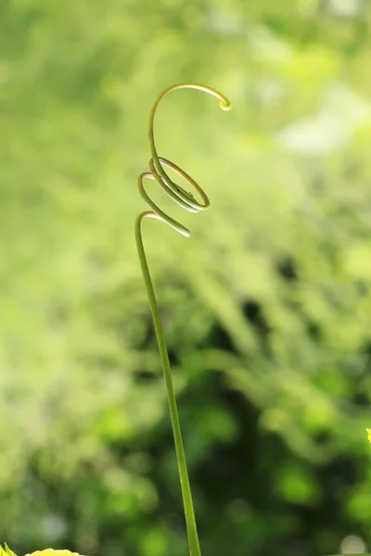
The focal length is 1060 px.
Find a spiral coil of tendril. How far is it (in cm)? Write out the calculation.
Position in the image: (162, 174)
Opposite edges: (166, 222), (186, 83)
Apparent size = sqrt((186 - 166)^2 + (222 - 83)^2) = 140 px
True size: about 3.0 cm
Depth = focal length * true size / apparent size = 1060 * 3.0 / 140 = 22.7 cm
